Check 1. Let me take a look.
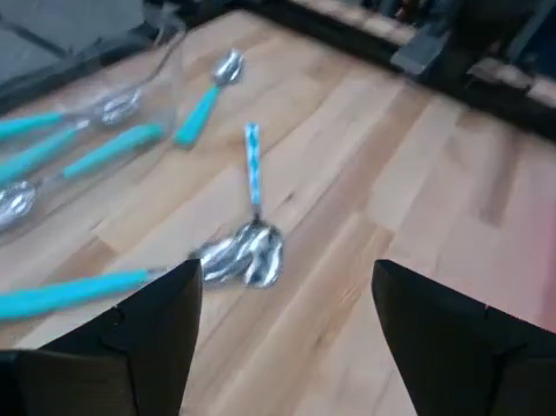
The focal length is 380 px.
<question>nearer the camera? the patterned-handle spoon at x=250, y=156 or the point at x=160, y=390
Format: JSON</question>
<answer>{"value": "point at x=160, y=390"}</answer>
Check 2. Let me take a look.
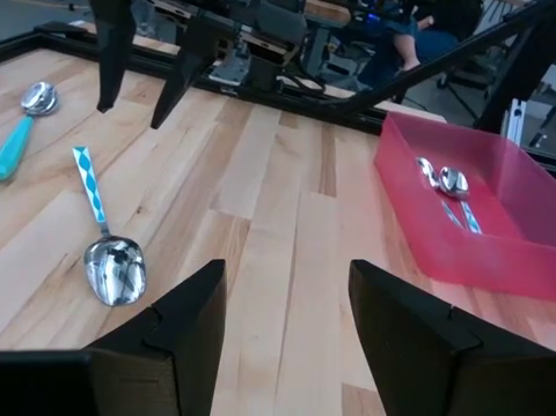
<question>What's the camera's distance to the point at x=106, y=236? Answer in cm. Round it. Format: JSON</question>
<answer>{"value_cm": 29}</answer>
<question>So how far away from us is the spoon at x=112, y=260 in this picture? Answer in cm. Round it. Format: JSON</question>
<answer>{"value_cm": 27}</answer>
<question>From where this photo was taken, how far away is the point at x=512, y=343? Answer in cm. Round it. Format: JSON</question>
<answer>{"value_cm": 6}</answer>
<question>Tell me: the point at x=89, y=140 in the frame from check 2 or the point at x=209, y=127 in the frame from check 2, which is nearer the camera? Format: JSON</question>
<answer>{"value": "point at x=89, y=140 in the frame from check 2"}</answer>
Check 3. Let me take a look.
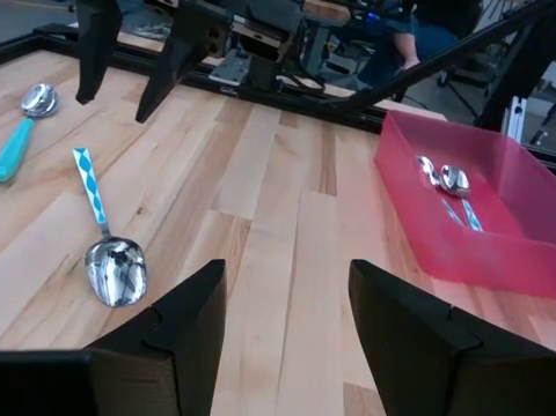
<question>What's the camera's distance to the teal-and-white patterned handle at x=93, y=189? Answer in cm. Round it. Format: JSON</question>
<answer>{"value_cm": 33}</answer>
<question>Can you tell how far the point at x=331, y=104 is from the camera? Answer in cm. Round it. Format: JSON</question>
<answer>{"value_cm": 61}</answer>
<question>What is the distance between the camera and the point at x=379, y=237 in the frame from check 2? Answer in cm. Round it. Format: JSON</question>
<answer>{"value_cm": 40}</answer>
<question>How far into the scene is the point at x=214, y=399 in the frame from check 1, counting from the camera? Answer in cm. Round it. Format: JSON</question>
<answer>{"value_cm": 24}</answer>
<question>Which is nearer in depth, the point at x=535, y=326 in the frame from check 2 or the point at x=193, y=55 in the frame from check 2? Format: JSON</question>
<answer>{"value": "point at x=193, y=55 in the frame from check 2"}</answer>
